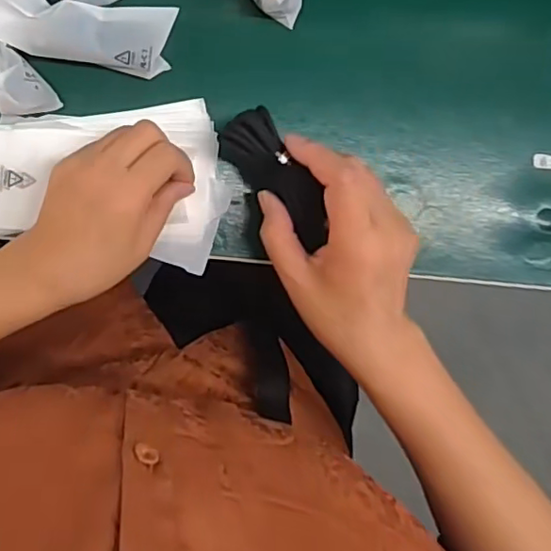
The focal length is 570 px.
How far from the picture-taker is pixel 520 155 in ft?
1.440

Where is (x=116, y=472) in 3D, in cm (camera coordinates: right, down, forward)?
(-7.0, 8.0, 25.8)

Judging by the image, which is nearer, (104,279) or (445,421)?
(104,279)

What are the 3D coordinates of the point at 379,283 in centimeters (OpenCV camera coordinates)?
(5.2, -0.1, 35.2)

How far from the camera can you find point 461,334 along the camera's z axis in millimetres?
1301

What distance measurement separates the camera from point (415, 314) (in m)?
1.323

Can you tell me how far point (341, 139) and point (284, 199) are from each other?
0.261ft

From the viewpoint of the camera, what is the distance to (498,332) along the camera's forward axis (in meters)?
1.289

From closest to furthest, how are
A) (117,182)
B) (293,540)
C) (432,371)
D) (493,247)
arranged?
(293,540)
(117,182)
(432,371)
(493,247)

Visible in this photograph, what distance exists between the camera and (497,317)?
4.194 feet

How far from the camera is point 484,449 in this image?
16.25 inches

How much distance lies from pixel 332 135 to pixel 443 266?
11.5 cm

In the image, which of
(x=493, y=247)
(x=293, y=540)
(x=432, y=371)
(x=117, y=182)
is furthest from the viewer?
(x=493, y=247)

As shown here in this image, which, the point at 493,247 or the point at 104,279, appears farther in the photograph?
the point at 493,247

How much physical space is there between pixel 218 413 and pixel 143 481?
0.069 metres

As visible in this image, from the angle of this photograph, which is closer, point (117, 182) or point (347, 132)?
point (117, 182)

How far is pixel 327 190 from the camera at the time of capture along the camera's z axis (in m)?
0.337

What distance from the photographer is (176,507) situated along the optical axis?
25.7cm

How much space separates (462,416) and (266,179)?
0.594 feet

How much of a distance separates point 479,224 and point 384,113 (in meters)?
0.097

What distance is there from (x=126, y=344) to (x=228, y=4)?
0.253 metres

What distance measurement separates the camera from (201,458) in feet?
0.936

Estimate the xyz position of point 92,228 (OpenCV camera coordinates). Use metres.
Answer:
(-0.106, -0.028, 0.320)
